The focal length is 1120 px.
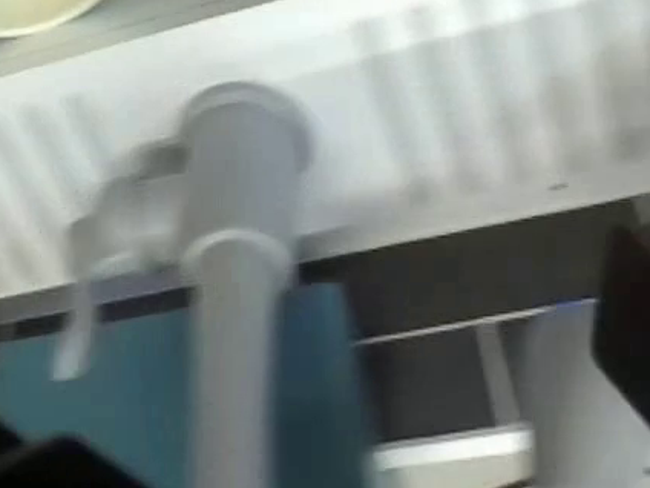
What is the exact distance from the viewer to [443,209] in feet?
1.469

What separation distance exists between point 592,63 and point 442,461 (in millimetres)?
145

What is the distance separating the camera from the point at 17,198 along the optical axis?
17.52 inches

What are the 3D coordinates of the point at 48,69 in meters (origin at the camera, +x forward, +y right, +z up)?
(0.406, -0.102, 0.065)

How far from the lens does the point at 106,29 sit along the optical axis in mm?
407

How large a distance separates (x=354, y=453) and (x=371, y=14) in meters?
0.148

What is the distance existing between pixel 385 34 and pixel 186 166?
83mm

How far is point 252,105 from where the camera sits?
1.318ft

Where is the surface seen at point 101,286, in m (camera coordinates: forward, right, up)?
(0.400, -0.080, -0.016)

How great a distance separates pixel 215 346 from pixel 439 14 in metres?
0.144

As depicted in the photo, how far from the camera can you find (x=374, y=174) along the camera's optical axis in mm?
437

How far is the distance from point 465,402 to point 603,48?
0.129 meters

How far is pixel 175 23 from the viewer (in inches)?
15.60

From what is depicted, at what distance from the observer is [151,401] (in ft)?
1.205

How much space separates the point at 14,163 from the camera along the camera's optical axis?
0.434 meters

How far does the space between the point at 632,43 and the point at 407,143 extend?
83 mm

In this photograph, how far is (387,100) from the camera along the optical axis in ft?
1.366

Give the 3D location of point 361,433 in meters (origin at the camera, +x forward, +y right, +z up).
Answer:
(0.356, 0.010, -0.057)
